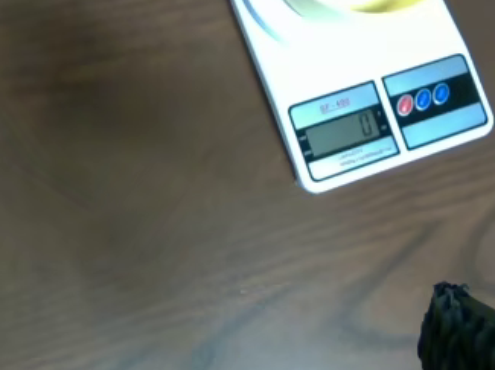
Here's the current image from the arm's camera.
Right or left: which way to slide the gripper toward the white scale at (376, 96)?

Right.

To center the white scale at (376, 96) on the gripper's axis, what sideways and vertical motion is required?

Right: 12.7 cm, down: 5.1 cm.

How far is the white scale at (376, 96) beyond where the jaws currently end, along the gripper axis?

Roughly 25.8 cm.

